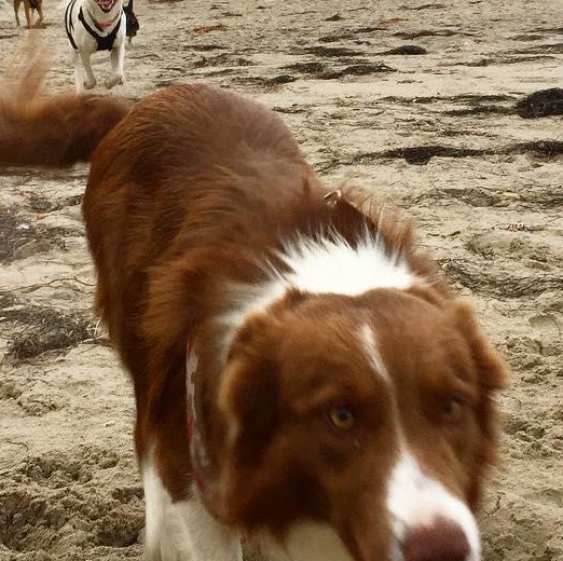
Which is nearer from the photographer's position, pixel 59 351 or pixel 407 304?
pixel 407 304

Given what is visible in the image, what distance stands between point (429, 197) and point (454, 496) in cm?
385

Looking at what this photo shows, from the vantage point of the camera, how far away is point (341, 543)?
2.01m

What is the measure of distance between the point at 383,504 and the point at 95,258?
5.44 feet

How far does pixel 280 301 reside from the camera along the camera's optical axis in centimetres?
206

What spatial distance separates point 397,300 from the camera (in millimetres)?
2008

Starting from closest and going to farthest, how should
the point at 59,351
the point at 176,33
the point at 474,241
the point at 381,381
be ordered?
the point at 381,381
the point at 59,351
the point at 474,241
the point at 176,33

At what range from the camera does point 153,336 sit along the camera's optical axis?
7.82 feet

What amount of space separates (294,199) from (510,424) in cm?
140

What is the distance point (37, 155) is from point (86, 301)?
1.24 metres

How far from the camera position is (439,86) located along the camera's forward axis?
879 centimetres

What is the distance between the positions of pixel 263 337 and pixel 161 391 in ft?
1.71

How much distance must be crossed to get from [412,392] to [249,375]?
0.35 m

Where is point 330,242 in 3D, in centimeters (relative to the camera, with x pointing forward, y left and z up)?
(231, -13, 10)

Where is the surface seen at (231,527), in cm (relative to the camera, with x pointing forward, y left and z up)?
(215, 12, -57)

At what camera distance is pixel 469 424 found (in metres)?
2.02

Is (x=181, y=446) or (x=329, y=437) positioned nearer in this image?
(x=329, y=437)

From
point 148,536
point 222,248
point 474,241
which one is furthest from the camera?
point 474,241

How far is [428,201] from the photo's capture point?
214 inches

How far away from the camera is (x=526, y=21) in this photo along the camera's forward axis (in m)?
14.8

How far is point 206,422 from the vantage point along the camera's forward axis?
86.1 inches

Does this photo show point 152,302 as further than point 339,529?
Yes

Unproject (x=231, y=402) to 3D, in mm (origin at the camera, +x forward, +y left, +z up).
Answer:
(1949, 106, -260)
